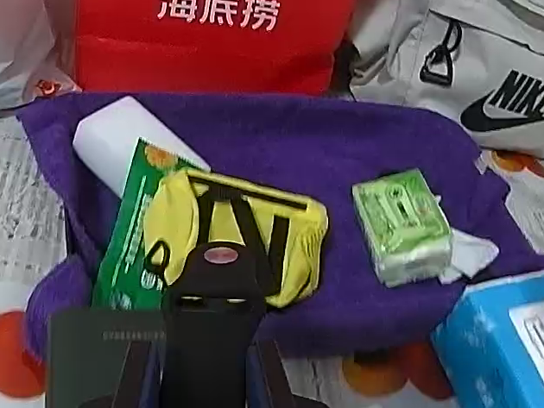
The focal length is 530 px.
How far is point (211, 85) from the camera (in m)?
0.45
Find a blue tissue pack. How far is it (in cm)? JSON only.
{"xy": [537, 396], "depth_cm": 23.2}
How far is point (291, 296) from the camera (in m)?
0.30
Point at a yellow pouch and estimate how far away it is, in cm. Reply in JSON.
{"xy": [197, 209], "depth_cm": 28.6}
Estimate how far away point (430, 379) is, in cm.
29.9
